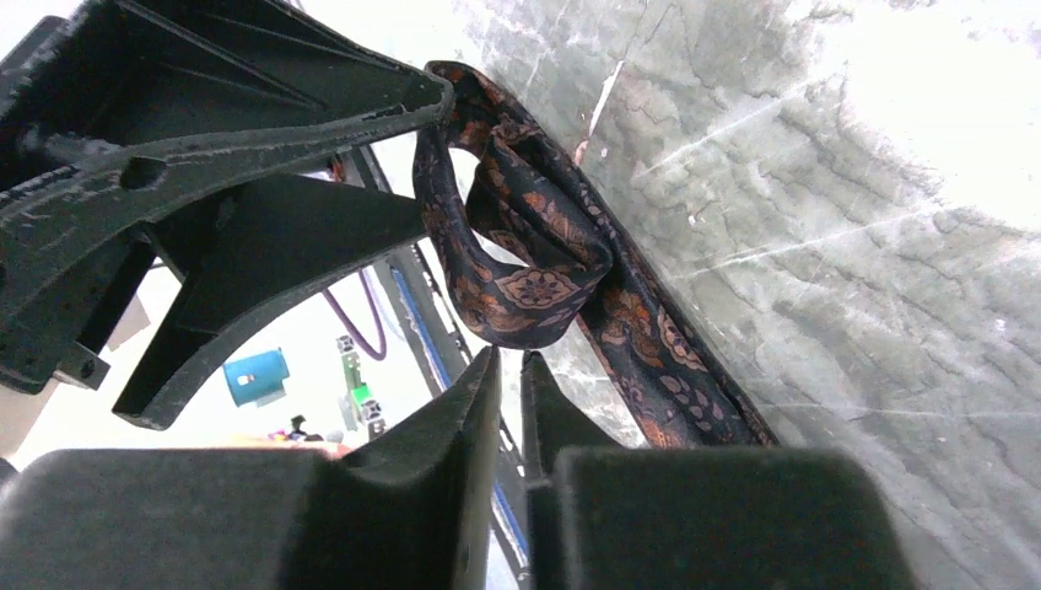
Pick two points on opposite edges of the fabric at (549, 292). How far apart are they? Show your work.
Real size ≈ 5.0 cm
Endpoints: (486, 339), (627, 235)
Size in the image = √((627 − 486)² + (339 − 235)²) = 175 px
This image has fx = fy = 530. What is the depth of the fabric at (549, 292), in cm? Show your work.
Distance from the camera = focal length × real size ÷ size in the image = 530 × 5.0 ÷ 175 = 15.1 cm
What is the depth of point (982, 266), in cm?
8.1
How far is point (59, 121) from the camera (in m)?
0.117
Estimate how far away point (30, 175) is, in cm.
11.1
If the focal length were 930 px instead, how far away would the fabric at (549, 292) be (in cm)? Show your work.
Distance from the camera = focal length × real size ÷ size in the image = 930 × 5.0 ÷ 175 = 26.6 cm
